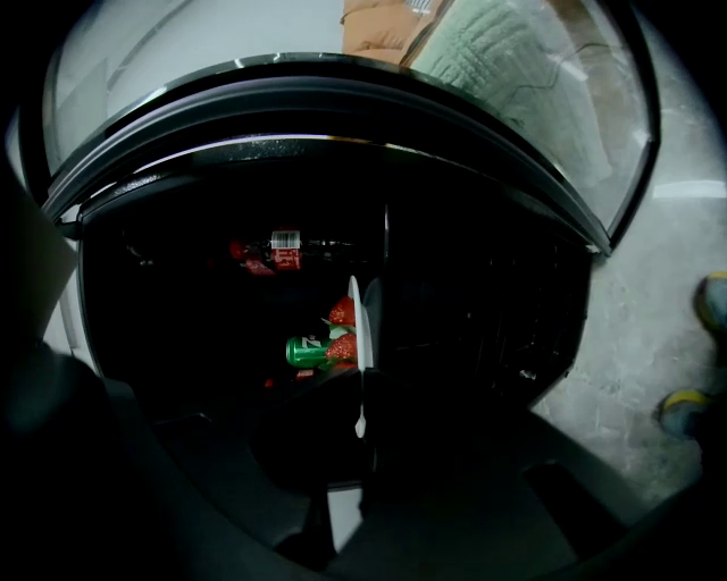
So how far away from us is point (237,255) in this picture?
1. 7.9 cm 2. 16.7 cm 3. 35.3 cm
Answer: 2. 16.7 cm
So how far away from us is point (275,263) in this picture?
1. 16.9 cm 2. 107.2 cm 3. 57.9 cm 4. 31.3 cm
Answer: 1. 16.9 cm
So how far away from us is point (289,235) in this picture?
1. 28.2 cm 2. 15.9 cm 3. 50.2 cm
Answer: 2. 15.9 cm
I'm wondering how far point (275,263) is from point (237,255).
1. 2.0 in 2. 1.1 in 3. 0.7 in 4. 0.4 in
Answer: 1. 2.0 in
